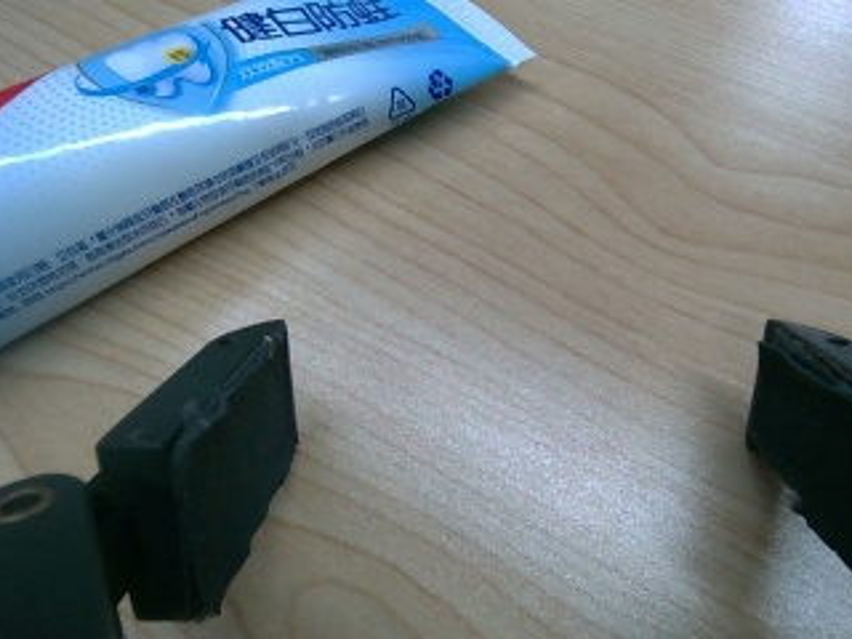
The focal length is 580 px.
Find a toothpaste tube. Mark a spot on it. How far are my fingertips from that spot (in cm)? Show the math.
Where the fingertips would meet: pixel (516, 352), depth ≈ 11.2 cm
Toothpaste tube: pixel (91, 166), depth ≈ 10.0 cm
Forward = object depth − fingertip depth = 10.0 − 11.2 = -1.2 cm
Right of the fingertips ≈ -7.4 cm
Down from the fingertips ≈ -3.3 cm
Distance = √(forward² + right² + down²) = √((-1.2)² + (-7.4)² + (-3.3)²) = 8.2 cm
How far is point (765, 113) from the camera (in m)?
0.141
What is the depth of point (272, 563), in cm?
9.4
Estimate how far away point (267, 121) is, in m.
0.113
